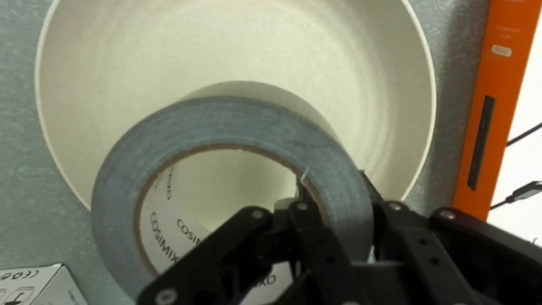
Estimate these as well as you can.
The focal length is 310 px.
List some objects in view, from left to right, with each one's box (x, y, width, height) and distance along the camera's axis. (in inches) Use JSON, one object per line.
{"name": "small white box", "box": [0, 263, 88, 42], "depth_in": 11.3}
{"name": "orange and white box", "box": [454, 0, 88, 243], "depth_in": 7.7}

